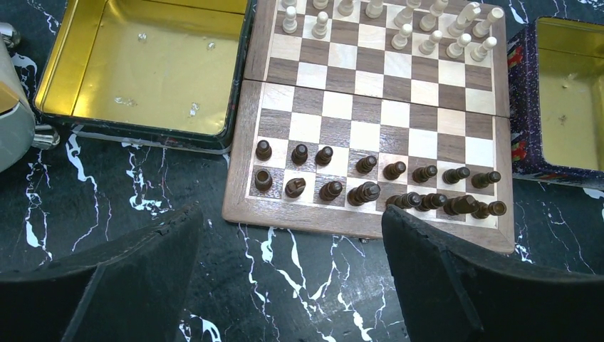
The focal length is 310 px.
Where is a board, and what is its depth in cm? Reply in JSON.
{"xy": [407, 125], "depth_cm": 31.9}
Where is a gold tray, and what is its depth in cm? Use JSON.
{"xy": [139, 70], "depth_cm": 33.2}
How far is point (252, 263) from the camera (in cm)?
30.2
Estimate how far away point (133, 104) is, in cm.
32.3
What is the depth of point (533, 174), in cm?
32.0
